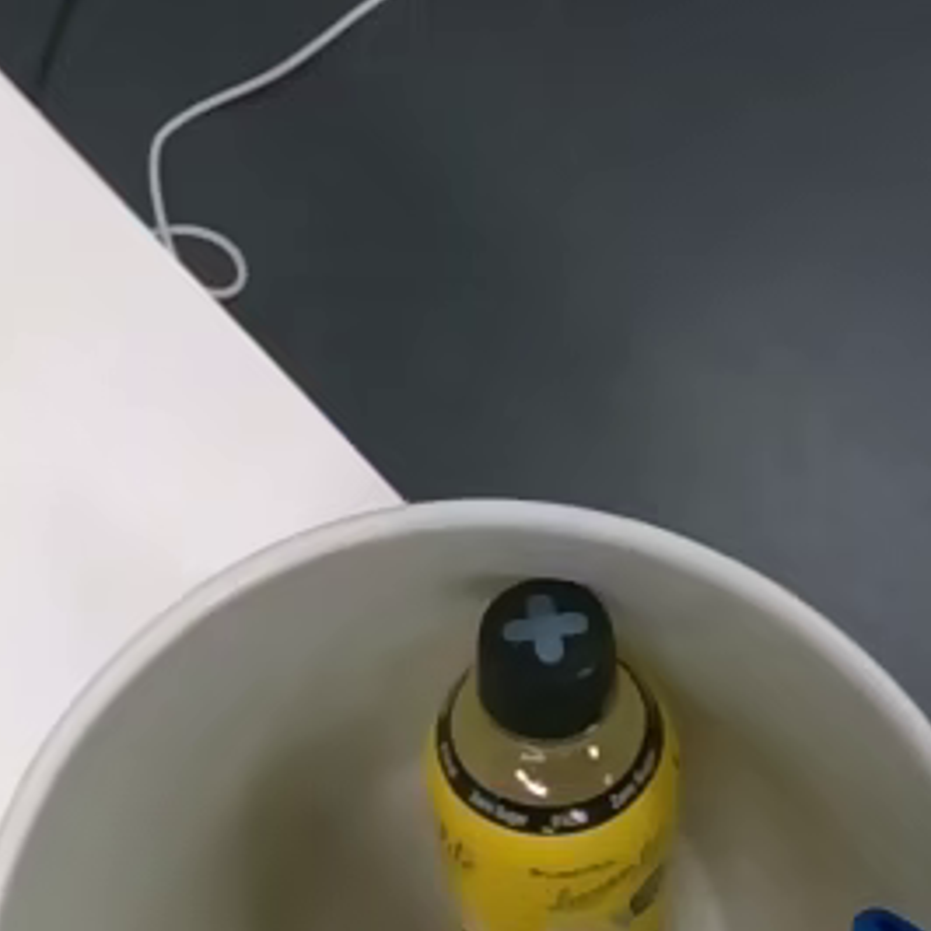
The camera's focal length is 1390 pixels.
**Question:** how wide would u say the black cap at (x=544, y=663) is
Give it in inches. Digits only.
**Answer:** 1.1

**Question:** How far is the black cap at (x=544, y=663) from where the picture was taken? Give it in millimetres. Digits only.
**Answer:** 286

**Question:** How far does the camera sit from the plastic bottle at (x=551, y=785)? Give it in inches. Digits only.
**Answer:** 12.2

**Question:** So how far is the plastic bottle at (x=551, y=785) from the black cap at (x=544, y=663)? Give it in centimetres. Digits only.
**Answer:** 3.7

